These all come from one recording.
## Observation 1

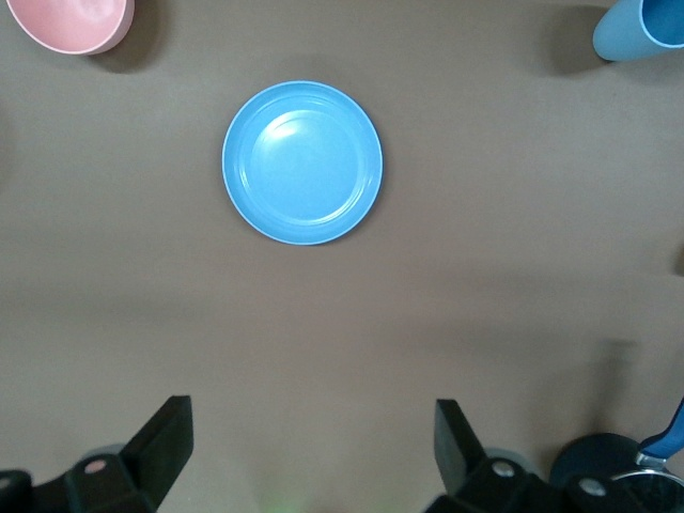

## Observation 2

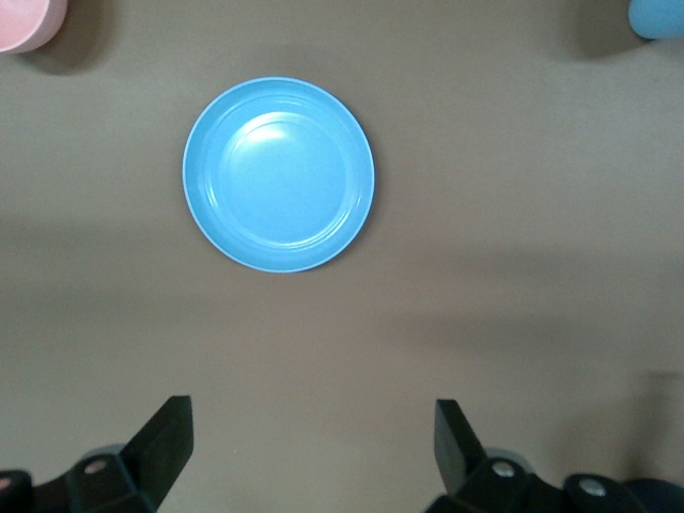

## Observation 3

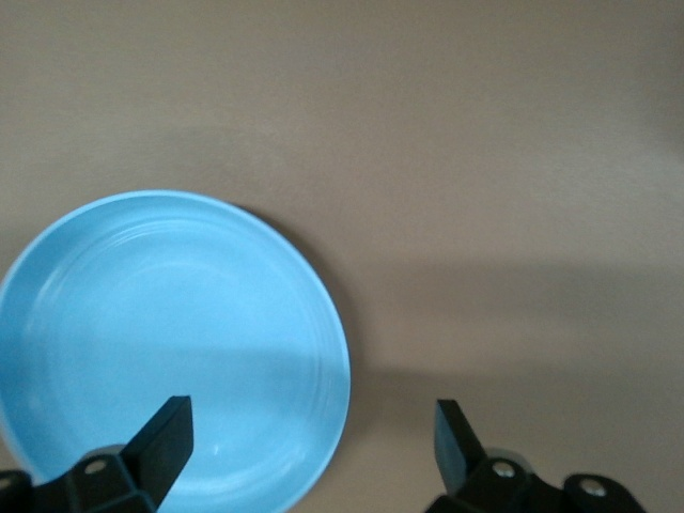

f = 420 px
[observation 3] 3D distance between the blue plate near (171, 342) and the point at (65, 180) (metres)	0.11
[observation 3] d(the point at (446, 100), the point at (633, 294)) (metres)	0.15
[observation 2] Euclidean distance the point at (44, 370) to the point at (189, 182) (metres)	0.32
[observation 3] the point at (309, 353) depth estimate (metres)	0.23
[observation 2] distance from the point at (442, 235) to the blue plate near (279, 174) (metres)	0.19
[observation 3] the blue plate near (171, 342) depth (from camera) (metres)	0.24
